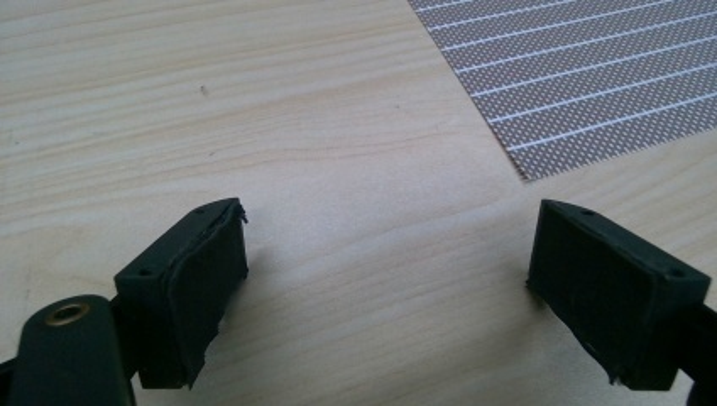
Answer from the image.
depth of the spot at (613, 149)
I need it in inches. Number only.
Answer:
4.7
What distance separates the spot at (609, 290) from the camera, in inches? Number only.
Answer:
2.6
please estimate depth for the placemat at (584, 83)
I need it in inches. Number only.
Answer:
5.3
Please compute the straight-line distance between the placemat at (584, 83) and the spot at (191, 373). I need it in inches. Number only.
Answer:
6.0
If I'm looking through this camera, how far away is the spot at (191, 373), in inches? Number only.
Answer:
2.6
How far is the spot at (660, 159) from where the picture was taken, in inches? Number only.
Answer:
4.6
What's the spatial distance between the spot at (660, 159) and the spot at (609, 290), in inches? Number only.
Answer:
3.1
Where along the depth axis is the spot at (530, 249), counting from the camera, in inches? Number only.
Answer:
4.1
